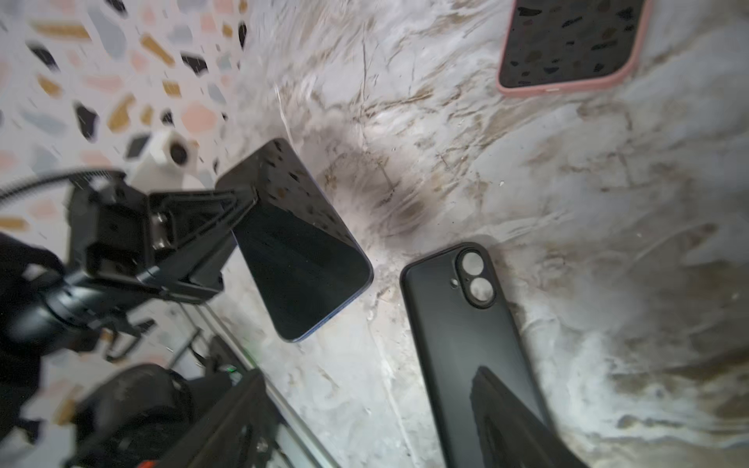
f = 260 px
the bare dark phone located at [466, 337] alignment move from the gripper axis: 7.2 cm to the right, then 6.1 cm down
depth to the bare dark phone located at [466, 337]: 19.0 cm
